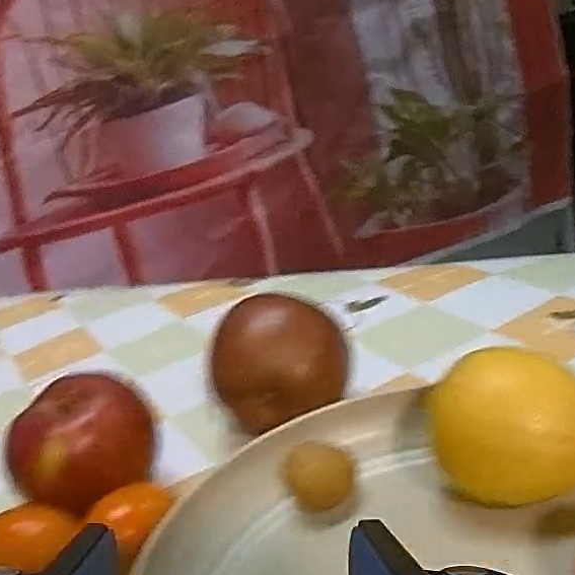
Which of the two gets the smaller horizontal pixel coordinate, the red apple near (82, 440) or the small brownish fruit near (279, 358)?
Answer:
The red apple
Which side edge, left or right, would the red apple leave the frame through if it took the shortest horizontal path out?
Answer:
Left
